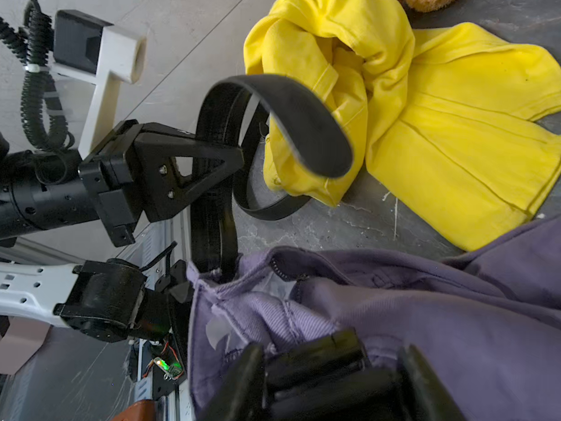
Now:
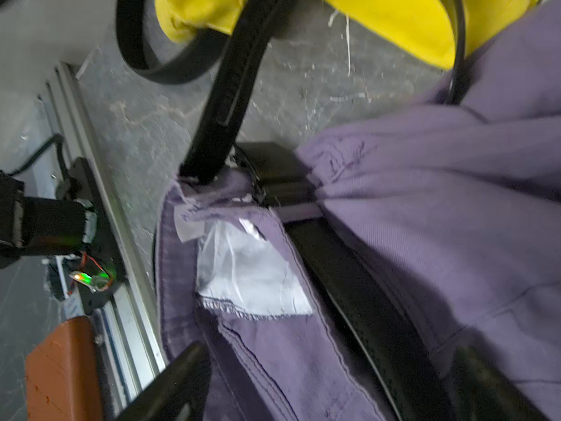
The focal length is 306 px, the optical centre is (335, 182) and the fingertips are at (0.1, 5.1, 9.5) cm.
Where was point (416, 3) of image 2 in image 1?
[446, 201]
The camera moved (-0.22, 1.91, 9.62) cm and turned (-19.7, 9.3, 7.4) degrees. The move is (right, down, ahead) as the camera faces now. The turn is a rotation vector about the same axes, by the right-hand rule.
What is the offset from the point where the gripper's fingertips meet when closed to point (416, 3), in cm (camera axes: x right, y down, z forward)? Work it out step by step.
In image 1: (446, 201)
Lens distortion: small, but non-square pixels can throw off triangulation
Depth by eye ≈ 23.5 cm
Right of the camera ≈ 6.2 cm
Down from the camera ≈ -12.8 cm
From the fingertips = (right, down, depth) − fingertips = (6.2, -12.8, 23.5) − (0.1, 5.1, 9.5) = (6.1, -17.9, 14.0) cm
Would the fingertips close on that exact spot? no
